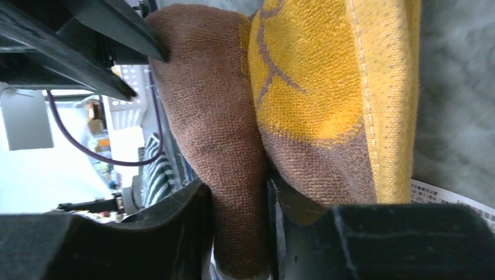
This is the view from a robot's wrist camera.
### Left or right: where is the tiny white tag relative to the jaws? Tell me briefly.
From what I can see, right.

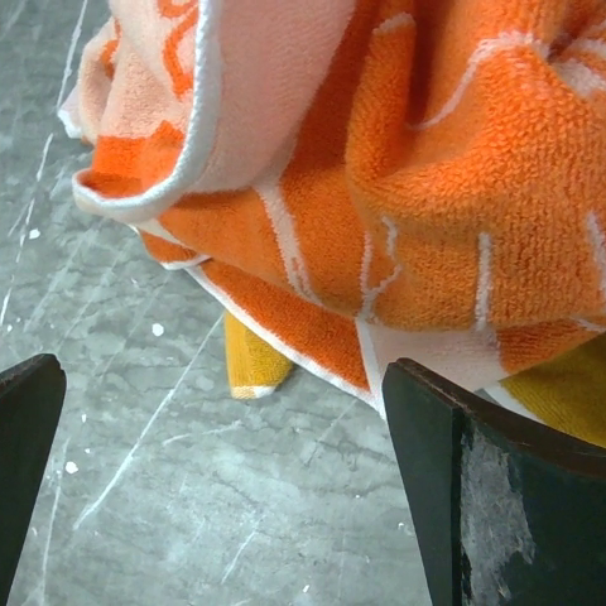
### Left or right: where is the towel at pixel (369, 154) relative to the jaws? Tell me briefly.
From what I can see, right.

